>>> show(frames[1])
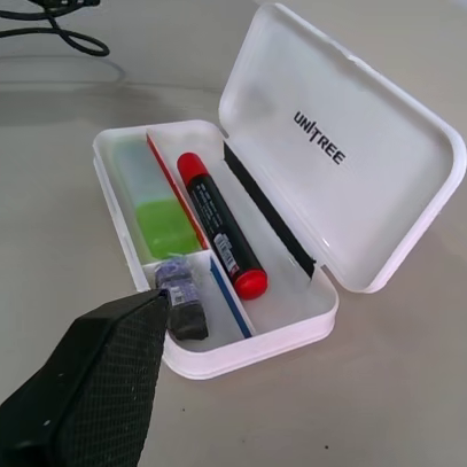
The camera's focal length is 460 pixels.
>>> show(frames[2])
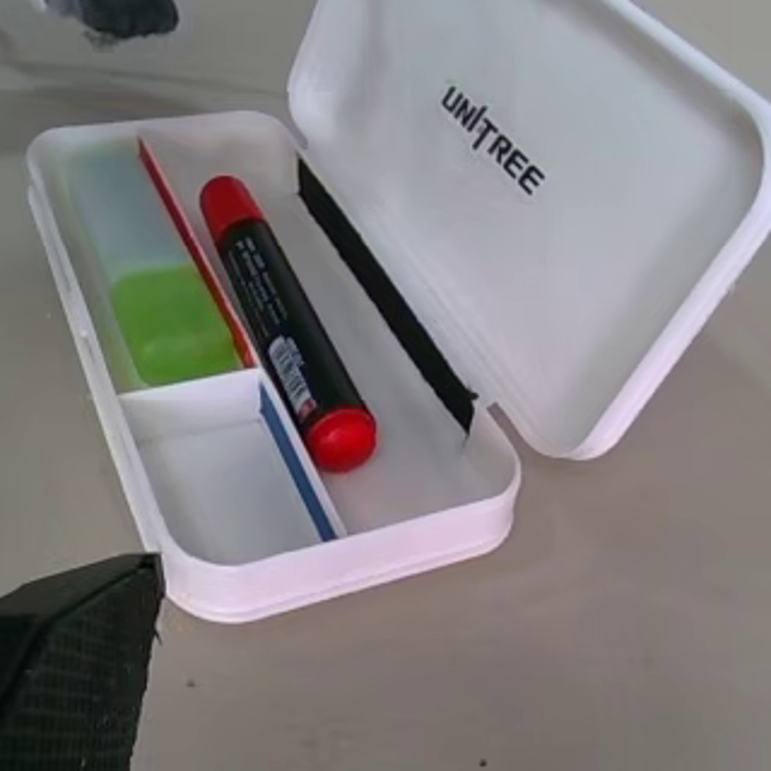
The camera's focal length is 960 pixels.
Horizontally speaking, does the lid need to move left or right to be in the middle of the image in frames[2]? left
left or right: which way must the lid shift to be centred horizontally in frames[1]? left
